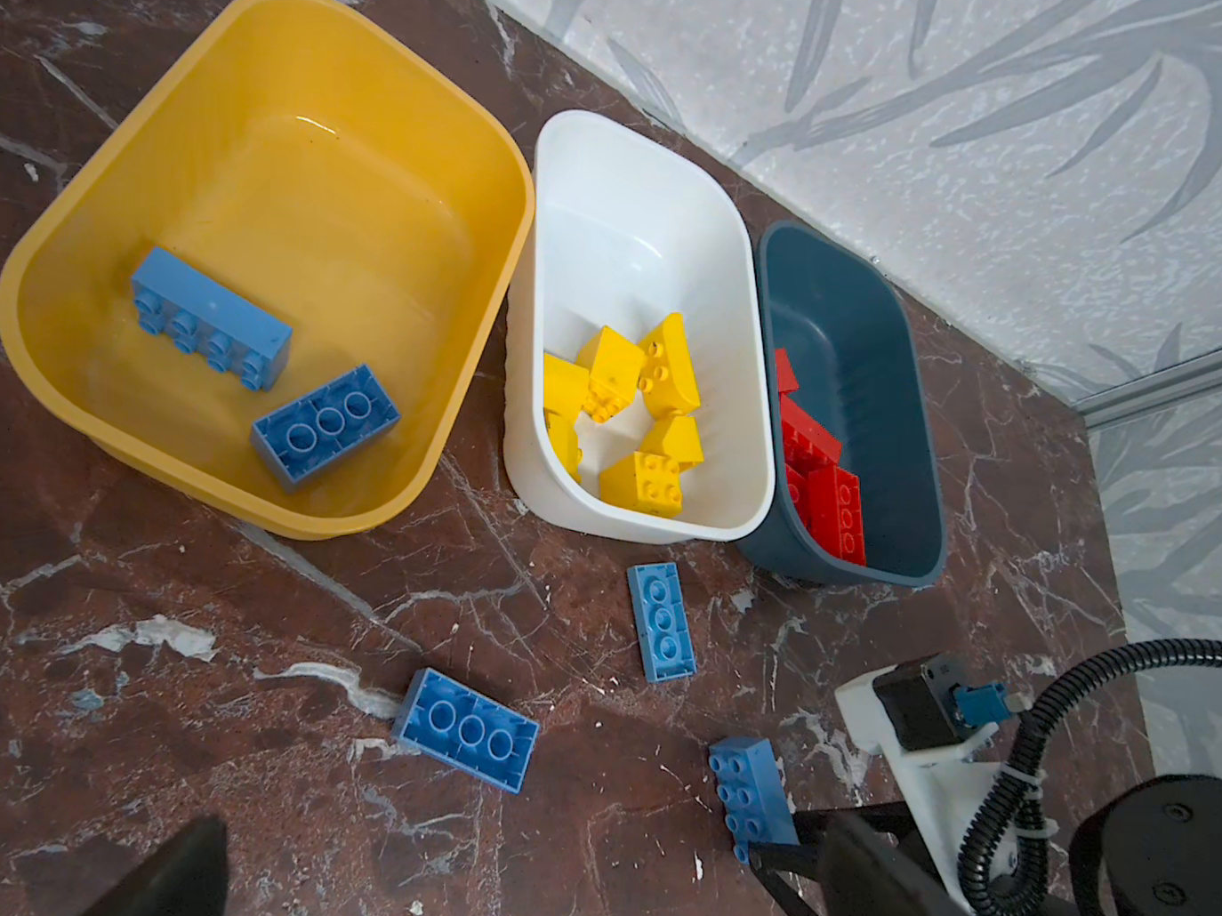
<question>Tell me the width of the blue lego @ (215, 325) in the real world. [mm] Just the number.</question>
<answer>34</answer>
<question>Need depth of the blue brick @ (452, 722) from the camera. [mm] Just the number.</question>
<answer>279</answer>
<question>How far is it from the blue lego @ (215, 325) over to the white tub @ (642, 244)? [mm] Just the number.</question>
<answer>307</answer>
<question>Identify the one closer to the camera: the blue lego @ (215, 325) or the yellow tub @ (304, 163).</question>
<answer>blue lego</answer>
